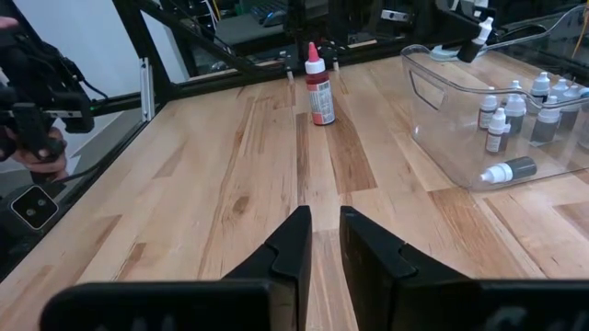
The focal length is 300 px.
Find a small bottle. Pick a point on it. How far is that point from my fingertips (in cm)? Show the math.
Where the fingertips would meet: at (325, 217), depth ≈ 10.9 cm
Small bottle: at (317, 76), depth ≈ 42.7 cm
Forward = object depth − fingertip depth = 42.7 − 10.9 = 31.8 cm
Right of the fingertips ≈ 2.0 cm
Down from the fingertips ≈ -14.7 cm
Straight-line distance = √(forward² + right² + down²) = √(31.8² + 2.0² + (-14.7)²) = 35.1 cm
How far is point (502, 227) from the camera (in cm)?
24.7
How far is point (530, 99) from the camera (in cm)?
31.8
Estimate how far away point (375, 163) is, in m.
0.357
